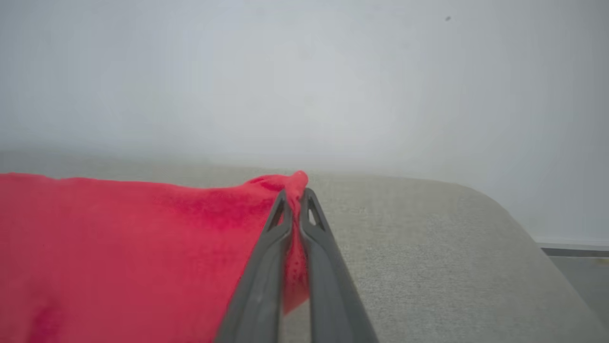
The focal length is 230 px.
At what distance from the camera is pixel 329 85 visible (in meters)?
0.399

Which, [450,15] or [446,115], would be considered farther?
[446,115]

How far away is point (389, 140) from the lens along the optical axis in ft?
1.493

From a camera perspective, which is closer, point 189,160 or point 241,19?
point 241,19

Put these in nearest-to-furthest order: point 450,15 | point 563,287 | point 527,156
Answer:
point 563,287, point 450,15, point 527,156

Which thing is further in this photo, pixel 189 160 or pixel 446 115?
pixel 189 160

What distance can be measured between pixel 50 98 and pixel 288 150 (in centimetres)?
47.3

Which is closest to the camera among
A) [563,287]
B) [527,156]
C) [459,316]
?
[459,316]

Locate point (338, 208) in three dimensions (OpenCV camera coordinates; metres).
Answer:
(0.041, 0.023, 0.289)

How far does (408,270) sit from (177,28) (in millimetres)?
466

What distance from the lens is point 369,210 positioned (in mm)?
290

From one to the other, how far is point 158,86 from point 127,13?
4.39 inches

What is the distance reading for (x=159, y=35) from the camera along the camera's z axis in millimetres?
359

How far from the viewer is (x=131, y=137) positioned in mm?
471

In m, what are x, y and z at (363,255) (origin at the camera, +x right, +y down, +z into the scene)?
(0.058, 0.066, 0.233)

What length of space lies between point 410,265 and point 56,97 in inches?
26.16

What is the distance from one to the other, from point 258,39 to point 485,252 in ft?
1.390

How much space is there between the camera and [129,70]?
1.286 feet

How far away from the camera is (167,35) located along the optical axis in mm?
359

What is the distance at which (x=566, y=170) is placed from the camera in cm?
47.0

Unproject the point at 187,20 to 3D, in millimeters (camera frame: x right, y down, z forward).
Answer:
(-181, -260, 347)

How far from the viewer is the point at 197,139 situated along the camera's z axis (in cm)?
46.8

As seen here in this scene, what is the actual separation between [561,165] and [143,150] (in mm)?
883
